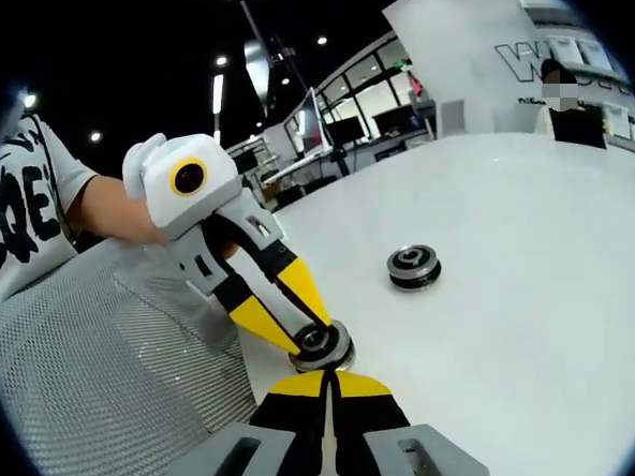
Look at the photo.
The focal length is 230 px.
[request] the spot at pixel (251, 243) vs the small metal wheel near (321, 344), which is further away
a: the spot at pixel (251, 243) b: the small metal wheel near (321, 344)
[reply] a
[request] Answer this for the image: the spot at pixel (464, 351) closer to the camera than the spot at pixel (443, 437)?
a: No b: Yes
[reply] a
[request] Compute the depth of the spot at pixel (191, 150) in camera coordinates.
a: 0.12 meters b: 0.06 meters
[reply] a
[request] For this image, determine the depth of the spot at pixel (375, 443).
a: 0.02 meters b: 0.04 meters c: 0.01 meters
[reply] b
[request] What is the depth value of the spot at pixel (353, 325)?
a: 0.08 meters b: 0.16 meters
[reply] b
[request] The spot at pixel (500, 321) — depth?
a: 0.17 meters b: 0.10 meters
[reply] b
